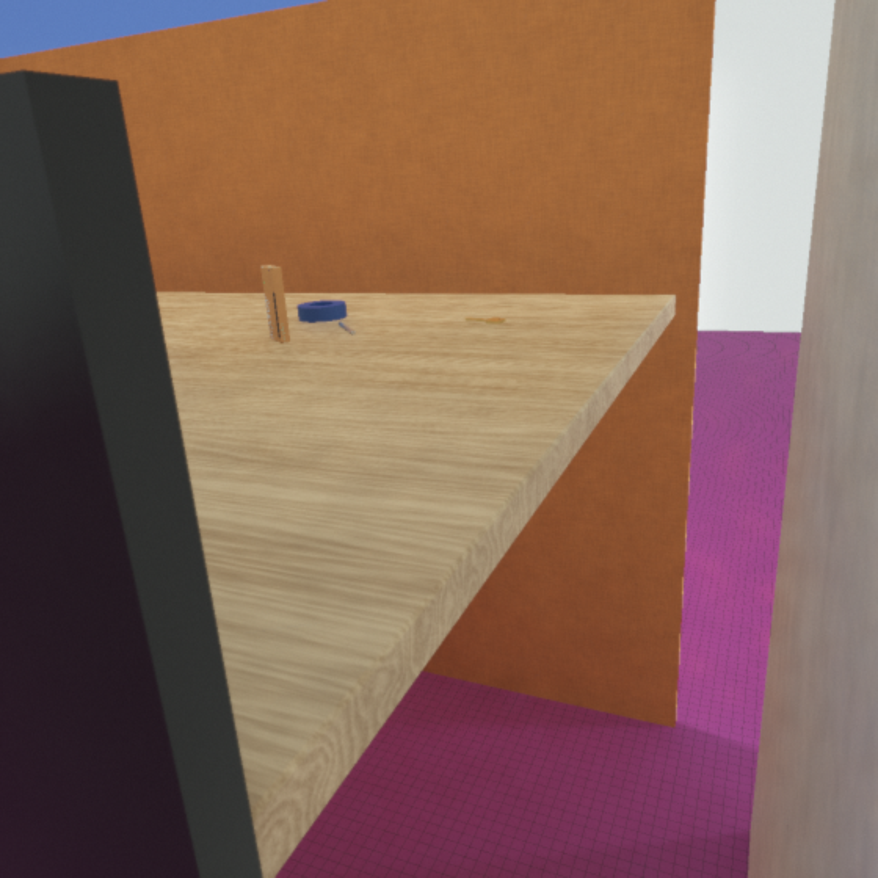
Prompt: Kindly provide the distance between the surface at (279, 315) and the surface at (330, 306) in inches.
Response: 5.3 in

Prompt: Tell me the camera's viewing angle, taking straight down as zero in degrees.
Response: 71 degrees

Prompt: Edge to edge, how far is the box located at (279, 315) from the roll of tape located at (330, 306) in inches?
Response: 3.7 in

